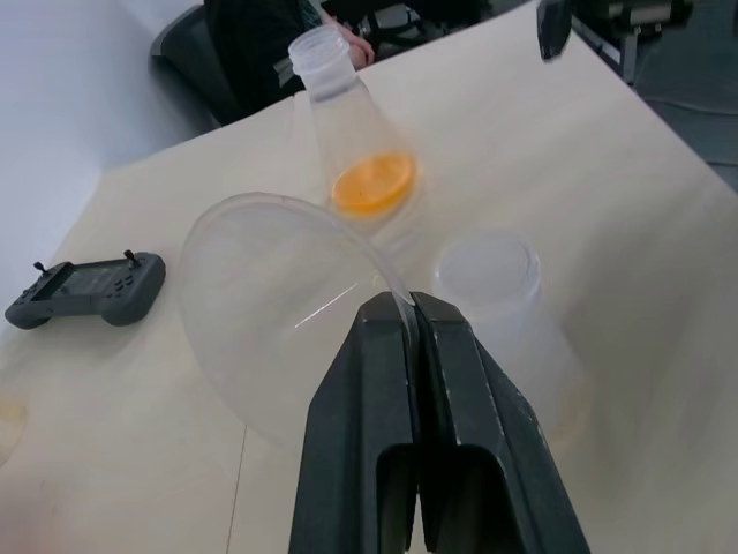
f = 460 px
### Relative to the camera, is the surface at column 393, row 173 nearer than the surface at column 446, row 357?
nope

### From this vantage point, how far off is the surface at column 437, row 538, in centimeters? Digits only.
6.7

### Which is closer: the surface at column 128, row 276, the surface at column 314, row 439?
surface at column 314, row 439

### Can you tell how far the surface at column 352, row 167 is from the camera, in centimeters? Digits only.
43.3

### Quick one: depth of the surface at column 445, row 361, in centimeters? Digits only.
6.7

